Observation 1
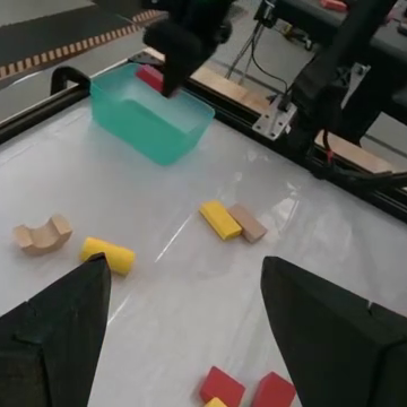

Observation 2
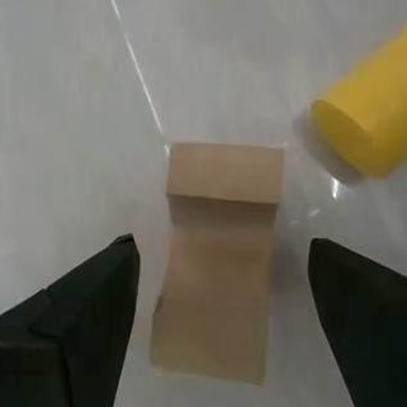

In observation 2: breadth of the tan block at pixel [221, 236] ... 28 millimeters
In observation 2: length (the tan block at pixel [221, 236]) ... 61 millimeters
